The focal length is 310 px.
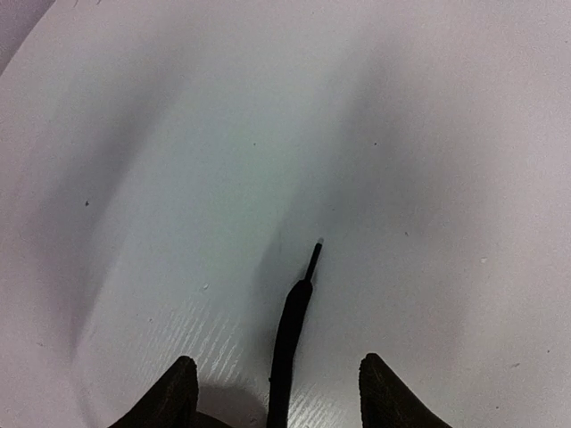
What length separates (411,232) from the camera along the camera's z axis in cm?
14.1

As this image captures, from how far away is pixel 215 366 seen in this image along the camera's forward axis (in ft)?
0.477

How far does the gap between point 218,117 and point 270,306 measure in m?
0.113

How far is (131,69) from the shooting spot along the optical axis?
0.674ft

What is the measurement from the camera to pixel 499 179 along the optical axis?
0.447 ft

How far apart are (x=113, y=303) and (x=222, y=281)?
0.076m

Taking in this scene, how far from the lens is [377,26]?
0.560 ft

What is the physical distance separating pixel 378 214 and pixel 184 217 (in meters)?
0.104

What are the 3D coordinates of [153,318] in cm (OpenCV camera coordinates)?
(-7.1, 5.9, 15.8)

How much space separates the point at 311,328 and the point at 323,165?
0.082 metres

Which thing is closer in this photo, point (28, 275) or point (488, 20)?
point (488, 20)

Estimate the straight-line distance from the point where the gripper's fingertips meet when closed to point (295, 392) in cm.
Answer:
5.6

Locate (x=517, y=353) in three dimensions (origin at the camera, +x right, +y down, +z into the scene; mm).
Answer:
(124, 72, 115)

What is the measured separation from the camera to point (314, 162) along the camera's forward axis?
159 mm

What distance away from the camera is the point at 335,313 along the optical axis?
141mm

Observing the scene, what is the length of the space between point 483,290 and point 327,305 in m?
0.080

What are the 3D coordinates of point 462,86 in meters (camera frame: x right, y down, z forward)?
(0.110, -0.076, 0.151)

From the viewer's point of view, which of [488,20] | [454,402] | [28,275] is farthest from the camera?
[28,275]

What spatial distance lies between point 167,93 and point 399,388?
20.8cm

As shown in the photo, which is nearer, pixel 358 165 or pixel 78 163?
pixel 358 165

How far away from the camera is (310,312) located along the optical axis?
143 mm

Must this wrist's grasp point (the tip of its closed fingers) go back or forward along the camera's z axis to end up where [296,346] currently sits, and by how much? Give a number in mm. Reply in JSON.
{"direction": "forward", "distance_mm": 46}

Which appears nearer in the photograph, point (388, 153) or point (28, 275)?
point (388, 153)

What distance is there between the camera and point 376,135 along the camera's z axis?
0.155 meters

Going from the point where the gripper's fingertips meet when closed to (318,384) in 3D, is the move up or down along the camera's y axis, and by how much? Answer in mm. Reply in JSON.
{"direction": "down", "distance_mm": 32}

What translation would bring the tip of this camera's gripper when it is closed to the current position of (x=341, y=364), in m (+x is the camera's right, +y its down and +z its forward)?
(0.028, 0.021, 0.040)

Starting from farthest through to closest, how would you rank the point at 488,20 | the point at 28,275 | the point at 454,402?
the point at 28,275 > the point at 488,20 > the point at 454,402
